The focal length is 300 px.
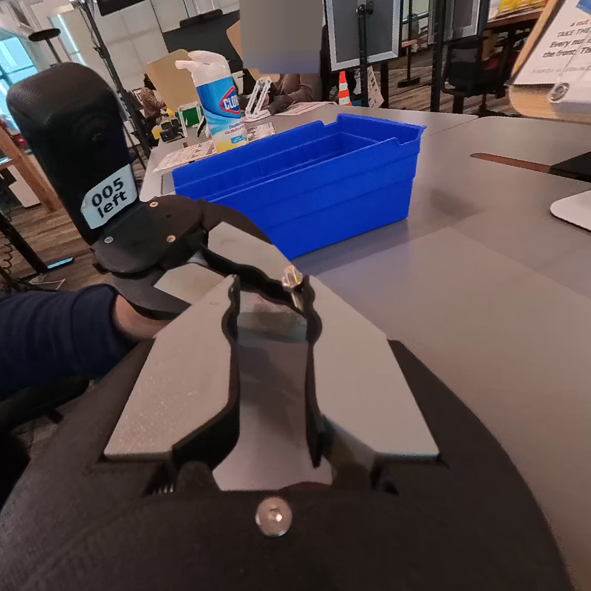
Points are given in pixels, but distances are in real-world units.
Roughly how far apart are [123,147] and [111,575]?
193mm

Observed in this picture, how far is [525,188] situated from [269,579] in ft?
1.601

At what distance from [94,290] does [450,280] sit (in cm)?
34.0

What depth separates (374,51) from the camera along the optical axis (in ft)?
3.778

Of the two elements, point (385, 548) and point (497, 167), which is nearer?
point (385, 548)

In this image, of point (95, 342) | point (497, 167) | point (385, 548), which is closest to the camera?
point (385, 548)

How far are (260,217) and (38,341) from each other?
10.02 inches

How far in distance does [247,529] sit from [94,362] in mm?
303

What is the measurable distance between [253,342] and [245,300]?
127 millimetres

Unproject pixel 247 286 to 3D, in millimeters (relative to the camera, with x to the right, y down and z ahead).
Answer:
(-32, -5, 191)

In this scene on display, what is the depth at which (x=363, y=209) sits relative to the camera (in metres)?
0.369

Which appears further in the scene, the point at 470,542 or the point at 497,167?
the point at 497,167

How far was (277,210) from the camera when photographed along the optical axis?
0.330 meters

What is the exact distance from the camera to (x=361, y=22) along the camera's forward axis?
1.071 metres

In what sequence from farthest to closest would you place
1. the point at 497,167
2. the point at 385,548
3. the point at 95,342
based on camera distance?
the point at 497,167
the point at 95,342
the point at 385,548

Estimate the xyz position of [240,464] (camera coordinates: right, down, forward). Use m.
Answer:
(-0.037, 0.111, 0.192)

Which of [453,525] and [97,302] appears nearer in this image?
[453,525]

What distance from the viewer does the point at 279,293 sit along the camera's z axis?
0.570 feet

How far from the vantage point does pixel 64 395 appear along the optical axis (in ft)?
1.165

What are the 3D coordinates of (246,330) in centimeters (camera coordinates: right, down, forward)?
(-2.7, 1.9, 16.0)

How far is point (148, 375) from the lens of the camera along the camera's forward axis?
7.8 cm

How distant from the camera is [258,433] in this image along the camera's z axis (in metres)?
0.207

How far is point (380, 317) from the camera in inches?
10.79
